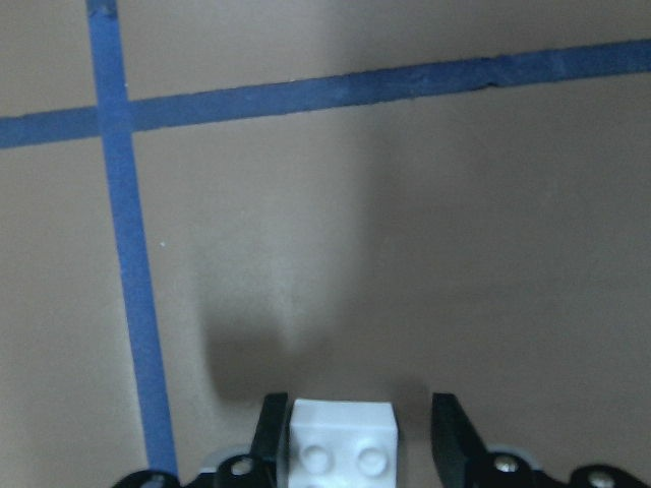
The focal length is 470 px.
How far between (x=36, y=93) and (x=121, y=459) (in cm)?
13.0

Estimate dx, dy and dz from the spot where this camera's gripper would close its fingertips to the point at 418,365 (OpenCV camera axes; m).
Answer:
(0.018, -0.017, -0.001)

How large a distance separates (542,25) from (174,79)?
0.399 feet

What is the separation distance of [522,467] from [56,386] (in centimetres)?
15.1

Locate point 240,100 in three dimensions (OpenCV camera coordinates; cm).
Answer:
(-3.0, -4.8, 15.6)

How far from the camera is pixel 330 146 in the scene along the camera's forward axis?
0.156 meters

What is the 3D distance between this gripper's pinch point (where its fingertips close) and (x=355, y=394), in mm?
7

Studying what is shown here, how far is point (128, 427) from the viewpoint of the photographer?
16.4 centimetres

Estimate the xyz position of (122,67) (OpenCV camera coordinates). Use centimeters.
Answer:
(-6.9, -5.9, 15.6)

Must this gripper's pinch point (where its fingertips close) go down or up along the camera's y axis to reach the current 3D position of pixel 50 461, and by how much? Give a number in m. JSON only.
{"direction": "down", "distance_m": 0.019}

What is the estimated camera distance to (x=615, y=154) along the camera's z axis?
15.3 centimetres

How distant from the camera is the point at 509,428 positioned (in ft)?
0.525

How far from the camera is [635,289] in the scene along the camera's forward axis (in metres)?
0.155

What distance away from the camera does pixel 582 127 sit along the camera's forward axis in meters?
0.152

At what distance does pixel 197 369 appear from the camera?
0.532ft

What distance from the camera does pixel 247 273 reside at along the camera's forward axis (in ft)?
0.523

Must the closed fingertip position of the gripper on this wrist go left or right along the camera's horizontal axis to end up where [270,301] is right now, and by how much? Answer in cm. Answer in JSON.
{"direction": "left", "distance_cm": 3.2}

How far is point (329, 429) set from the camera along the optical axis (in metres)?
0.155

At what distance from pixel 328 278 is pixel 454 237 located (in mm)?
44

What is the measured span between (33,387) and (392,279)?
131 mm

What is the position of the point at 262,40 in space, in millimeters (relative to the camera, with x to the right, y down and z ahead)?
(-22, -67, 155)

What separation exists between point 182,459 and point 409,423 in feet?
0.263
